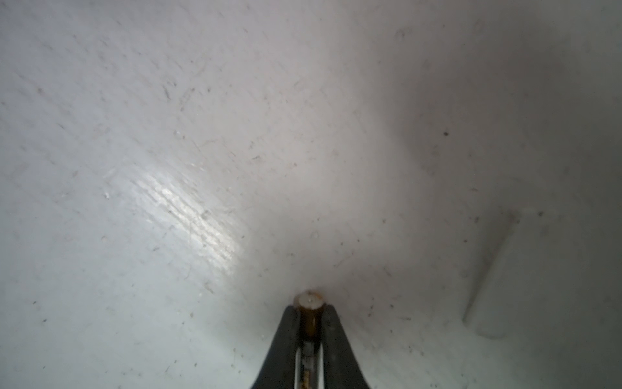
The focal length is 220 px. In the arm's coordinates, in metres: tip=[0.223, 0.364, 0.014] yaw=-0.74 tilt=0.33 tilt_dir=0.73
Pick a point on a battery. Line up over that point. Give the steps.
Battery: at (309, 302)
Spot straight below the gripper: (307, 315)
Offset right in the image: about 0.001 m
Offset up in the image: about 0.008 m
Image right, in the arm's axes = (cos(yaw), sin(yaw)) = (cos(-0.74), sin(-0.74)) = (0.738, -0.674)
Image up, in the arm's axes = (-sin(yaw), cos(yaw)) = (0.674, 0.738)
Move = offset right * image right + offset up * image up = 0.001 * (0.738, -0.674) + 0.008 * (0.674, 0.738) = (0.006, 0.005) m
Goal = tip + move = (0.223, 0.364) + (0.006, 0.005) = (0.229, 0.369) m
Length of the move = sqrt(0.006^2 + 0.005^2) = 0.008 m
Lined up before moving (within 0.02 m)? 0.008 < 0.02, so yes
